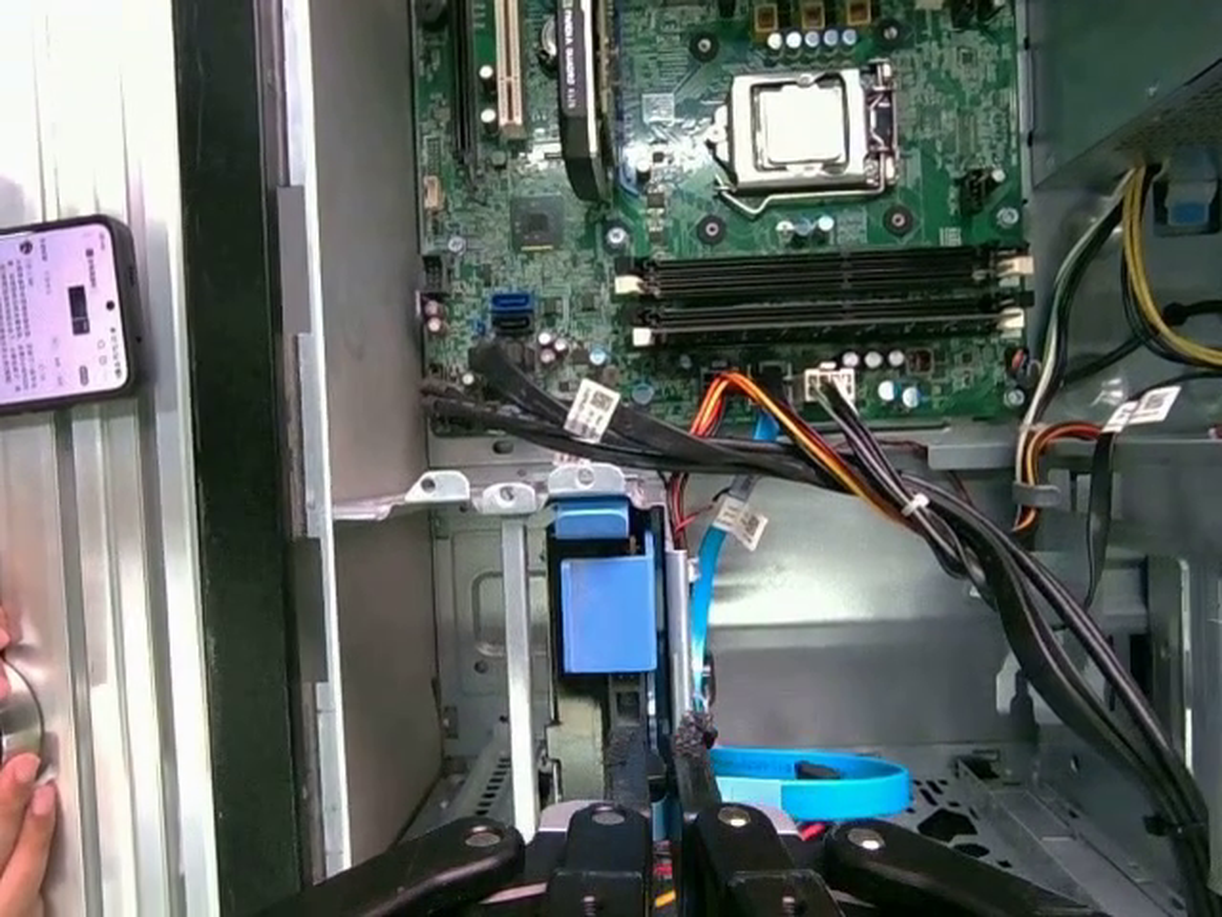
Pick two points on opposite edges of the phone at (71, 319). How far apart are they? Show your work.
Real span ≈ 7.7 cm
Endpoints: (71, 220), (71, 398)
Span in pixels = 398 − 220 = 178 px
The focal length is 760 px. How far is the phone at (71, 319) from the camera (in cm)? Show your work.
Depth = focal length × real span / span in pixels = 760 × 7.7 / 178 = 32.9 cm
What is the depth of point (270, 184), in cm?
15.8
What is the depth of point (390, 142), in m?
0.282
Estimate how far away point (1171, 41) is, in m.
0.226
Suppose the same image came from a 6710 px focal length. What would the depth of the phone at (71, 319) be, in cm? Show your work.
Depth = focal length × real span / span in pixels = 6710 × 7.7 / 178 = 290.3 cm
